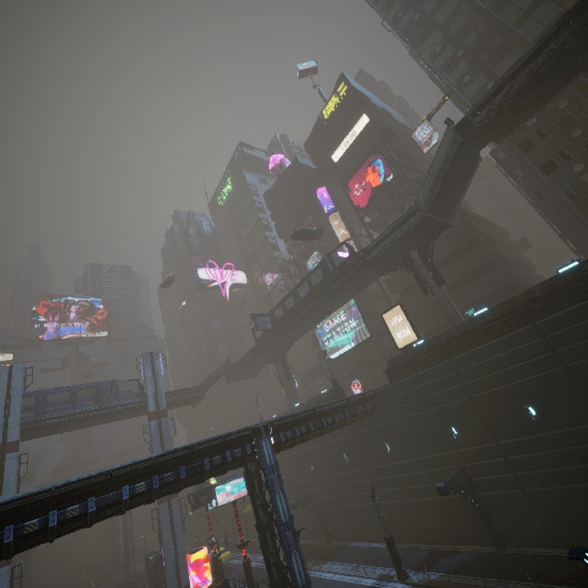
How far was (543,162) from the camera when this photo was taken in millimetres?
26172

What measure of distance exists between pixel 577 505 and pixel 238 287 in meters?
64.6

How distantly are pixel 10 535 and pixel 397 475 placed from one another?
2543cm

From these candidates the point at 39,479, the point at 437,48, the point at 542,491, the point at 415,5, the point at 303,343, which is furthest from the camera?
the point at 39,479

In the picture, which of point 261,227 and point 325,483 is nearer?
point 325,483

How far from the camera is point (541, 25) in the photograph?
26500mm

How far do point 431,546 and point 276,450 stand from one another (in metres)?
15.4

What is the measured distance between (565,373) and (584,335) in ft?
8.03

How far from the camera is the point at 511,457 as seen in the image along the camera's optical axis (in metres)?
19.4

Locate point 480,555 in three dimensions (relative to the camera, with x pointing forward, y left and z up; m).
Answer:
(19.58, -12.45, -17.41)

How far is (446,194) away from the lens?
2548cm

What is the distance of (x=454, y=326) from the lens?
23.2 metres

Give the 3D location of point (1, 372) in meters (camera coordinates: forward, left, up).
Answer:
(31.31, 31.17, -8.37)

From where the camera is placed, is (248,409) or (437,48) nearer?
(437,48)

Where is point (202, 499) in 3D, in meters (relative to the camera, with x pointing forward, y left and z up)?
(27.33, 8.50, -19.09)

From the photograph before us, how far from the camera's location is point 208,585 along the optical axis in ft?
90.1

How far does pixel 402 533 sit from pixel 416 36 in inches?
2094

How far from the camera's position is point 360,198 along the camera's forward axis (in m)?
40.7

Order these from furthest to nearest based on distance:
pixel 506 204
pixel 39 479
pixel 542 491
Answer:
pixel 39 479
pixel 506 204
pixel 542 491

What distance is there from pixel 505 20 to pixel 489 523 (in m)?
43.8

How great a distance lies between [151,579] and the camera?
35000mm

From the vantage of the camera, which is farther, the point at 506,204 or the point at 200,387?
the point at 506,204

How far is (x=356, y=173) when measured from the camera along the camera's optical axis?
41250mm
